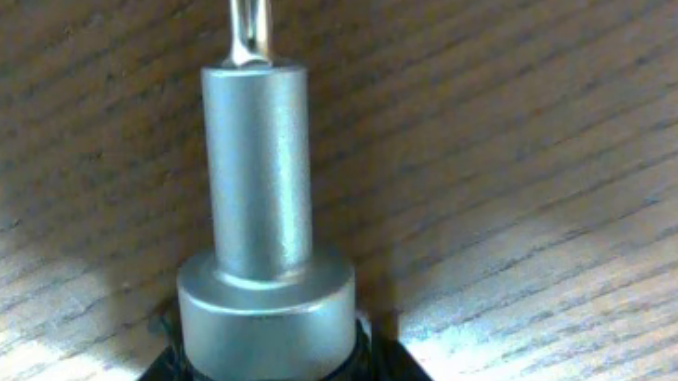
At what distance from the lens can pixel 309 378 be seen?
7.0cm

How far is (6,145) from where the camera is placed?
77 millimetres

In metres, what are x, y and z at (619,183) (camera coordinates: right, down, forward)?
(0.038, -0.001, 0.088)

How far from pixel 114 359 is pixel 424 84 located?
63 mm

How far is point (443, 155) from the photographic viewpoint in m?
0.084

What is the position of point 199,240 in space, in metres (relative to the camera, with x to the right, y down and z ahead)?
(-0.020, 0.007, 0.086)

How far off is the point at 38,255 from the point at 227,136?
1.56 inches

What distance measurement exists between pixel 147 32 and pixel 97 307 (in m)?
0.043

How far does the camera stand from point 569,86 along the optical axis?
0.081 m

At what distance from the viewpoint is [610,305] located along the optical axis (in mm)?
96

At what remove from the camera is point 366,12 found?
0.245ft

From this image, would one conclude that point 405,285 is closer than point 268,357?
No

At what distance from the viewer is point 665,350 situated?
101mm

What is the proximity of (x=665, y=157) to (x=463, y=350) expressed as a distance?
0.040m

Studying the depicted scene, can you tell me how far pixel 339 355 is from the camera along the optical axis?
72mm

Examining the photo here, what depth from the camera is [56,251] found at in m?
0.085

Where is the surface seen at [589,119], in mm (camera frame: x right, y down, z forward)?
(33, -9, 83)

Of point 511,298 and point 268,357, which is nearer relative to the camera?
point 268,357

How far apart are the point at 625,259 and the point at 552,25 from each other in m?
0.037

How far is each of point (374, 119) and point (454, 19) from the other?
0.016 m

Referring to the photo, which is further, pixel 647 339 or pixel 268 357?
pixel 647 339
